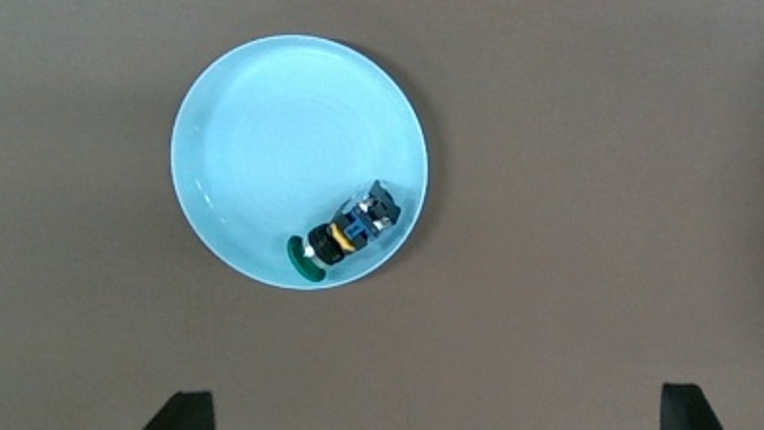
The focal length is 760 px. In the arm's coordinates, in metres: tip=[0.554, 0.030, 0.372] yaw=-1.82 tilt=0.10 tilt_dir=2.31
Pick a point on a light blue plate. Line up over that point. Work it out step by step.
Light blue plate: pixel (292, 123)
Where the gripper would land: (505, 112)
Offset right in the picture ~ -0.154 m
Offset up in the picture ~ -0.005 m
Picture right, in the arm's axes = (cos(yaw), sin(yaw)) = (cos(-1.82), sin(-1.82)) = (-0.247, -0.969)
Picture up, in the arm's axes = (-sin(yaw), cos(yaw)) = (0.969, -0.247)
Move = offset right * picture right + offset up * picture up = -0.154 * (-0.247, -0.969) + (-0.005) * (0.969, -0.247) = (0.033, 0.150) m
Goal = tip + move = (0.554, 0.030) + (0.033, 0.150) = (0.587, 0.180) m
Length of the move = sqrt(0.033**2 + 0.150**2) = 0.154 m
Lined up before moving (within 0.02 m)? 0.154 >= 0.02, so no
